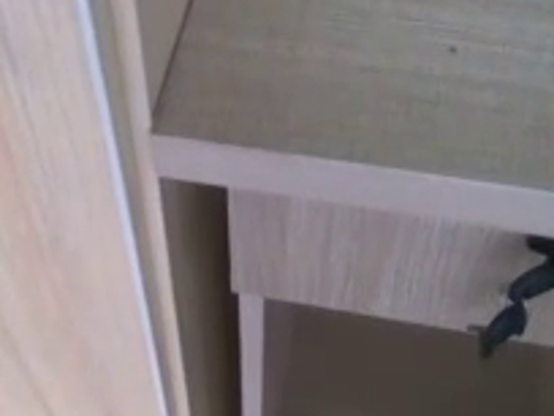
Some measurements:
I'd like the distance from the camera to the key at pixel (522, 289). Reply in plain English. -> The key at pixel (522, 289) lies at roughly 377 millimetres from the camera.
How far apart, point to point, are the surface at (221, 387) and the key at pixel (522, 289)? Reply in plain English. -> Taking depth into account, the surface at (221, 387) and the key at pixel (522, 289) are 312 millimetres apart.
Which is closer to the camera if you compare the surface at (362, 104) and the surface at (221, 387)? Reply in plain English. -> Between the surface at (221, 387) and the surface at (362, 104), the nearer to the camera turns out to be the surface at (362, 104).
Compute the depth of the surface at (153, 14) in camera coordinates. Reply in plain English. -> The estimated depth of the surface at (153, 14) from the camera is 328 millimetres.
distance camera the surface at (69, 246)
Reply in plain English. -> The depth of the surface at (69, 246) is 398 millimetres.
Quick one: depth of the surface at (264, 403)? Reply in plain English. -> Seen from the camera, the surface at (264, 403) lies at a depth of 646 millimetres.
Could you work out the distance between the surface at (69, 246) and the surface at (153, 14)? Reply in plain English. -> The 3D distance between the surface at (69, 246) and the surface at (153, 14) comes to 122 millimetres.
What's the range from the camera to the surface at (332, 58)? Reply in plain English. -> In camera coordinates, the surface at (332, 58) has a depth of 372 millimetres.
